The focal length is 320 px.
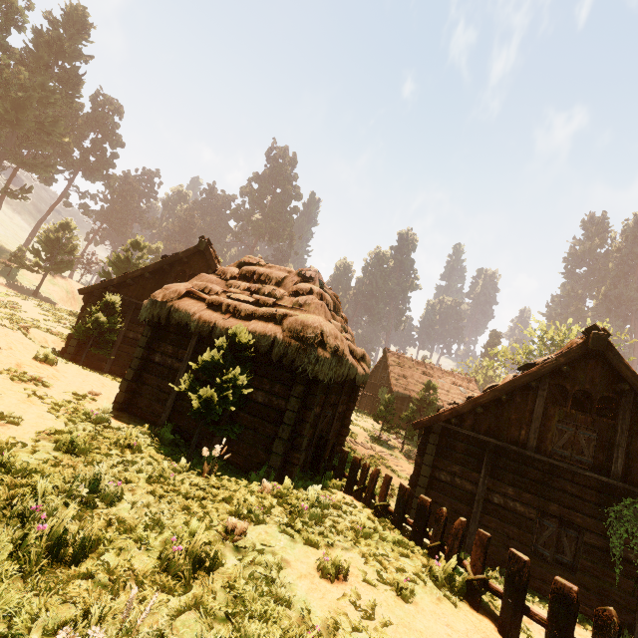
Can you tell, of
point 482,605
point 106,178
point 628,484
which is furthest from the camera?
point 106,178

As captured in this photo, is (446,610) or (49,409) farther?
(49,409)

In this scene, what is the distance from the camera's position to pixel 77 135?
163 ft

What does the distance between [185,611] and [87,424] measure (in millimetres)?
6113

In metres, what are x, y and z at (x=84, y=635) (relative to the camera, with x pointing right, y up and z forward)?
(-1.90, -2.56, 2.58)

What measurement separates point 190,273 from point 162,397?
9003mm

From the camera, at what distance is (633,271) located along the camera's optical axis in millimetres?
79562

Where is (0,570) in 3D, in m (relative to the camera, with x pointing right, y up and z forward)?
(-2.99, -2.36, 3.00)

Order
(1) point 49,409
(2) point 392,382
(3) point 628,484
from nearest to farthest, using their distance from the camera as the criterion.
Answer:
(1) point 49,409
(3) point 628,484
(2) point 392,382

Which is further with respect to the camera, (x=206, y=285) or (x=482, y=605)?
(x=206, y=285)

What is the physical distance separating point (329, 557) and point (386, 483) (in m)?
3.15

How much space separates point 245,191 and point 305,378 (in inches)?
2939

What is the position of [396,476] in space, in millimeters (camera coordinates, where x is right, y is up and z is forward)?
(4102, -8336, 16938)

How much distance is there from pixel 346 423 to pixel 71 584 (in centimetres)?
1130

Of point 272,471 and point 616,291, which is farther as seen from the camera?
point 616,291

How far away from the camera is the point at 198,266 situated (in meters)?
17.4

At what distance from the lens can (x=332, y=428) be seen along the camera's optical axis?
1198 cm

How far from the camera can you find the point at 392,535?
6.56 m

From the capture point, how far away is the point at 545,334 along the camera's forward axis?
36750 mm

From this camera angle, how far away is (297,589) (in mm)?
4094

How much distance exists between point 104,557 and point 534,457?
1114cm

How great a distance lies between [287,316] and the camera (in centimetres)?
904

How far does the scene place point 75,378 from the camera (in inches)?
444
